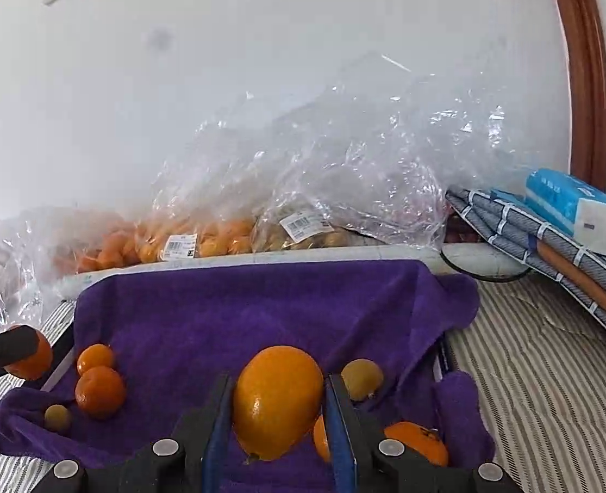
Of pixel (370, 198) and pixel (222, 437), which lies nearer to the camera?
Pixel (222, 437), I think.
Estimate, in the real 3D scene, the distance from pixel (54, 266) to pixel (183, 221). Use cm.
The distance is about 19.0 cm.
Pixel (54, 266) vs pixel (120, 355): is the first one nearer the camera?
No.
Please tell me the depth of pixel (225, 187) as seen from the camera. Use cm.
Depth: 43.3 cm.
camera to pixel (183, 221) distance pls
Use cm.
Pixel (183, 221) sits about 43.4 cm away.
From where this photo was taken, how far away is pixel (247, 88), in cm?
Maybe 41.5 cm.
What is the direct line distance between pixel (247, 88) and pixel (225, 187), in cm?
They're about 14.0 cm apart.
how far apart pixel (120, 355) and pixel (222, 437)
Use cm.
That's roughly 23.2 cm.
